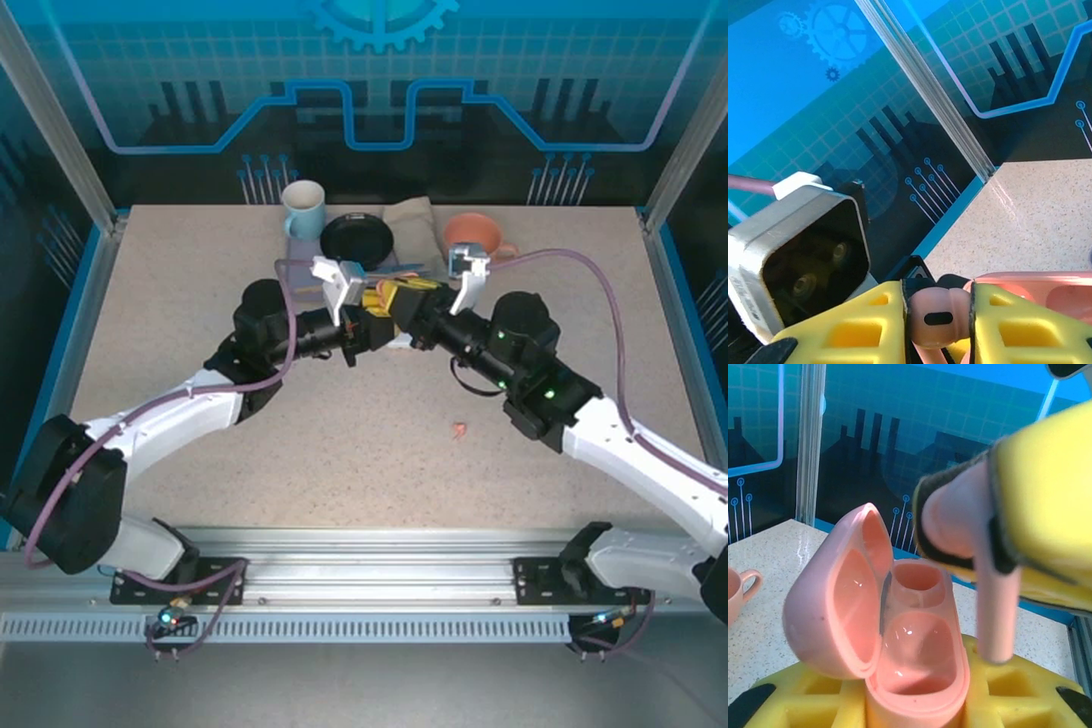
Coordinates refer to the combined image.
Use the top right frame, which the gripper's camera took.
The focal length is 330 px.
**Depth estimate for the point at (946, 206), please. A rough figure will do.**
88 centimeters

**What's the length of the vector from the pink earbud seen at (936, 312) to the point at (743, 100)? A rough figure will do.**
68 centimeters

**From the camera, how far is the pink earbud seen at (936, 312)? A rough figure will do.**
8 centimeters

**Could you check if the point at (743, 100) is closer to the camera than 30 centimeters? (yes/no)**
no

